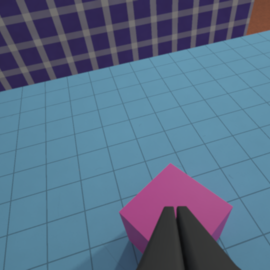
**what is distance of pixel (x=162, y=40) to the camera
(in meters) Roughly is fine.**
approx. 0.60m

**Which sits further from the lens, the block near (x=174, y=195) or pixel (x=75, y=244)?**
pixel (x=75, y=244)

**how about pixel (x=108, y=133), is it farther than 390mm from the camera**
no

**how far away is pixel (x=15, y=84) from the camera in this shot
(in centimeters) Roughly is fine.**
approx. 58cm

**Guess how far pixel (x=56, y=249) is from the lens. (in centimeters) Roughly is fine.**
approx. 14cm

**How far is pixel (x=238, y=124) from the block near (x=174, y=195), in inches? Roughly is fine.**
approx. 4in

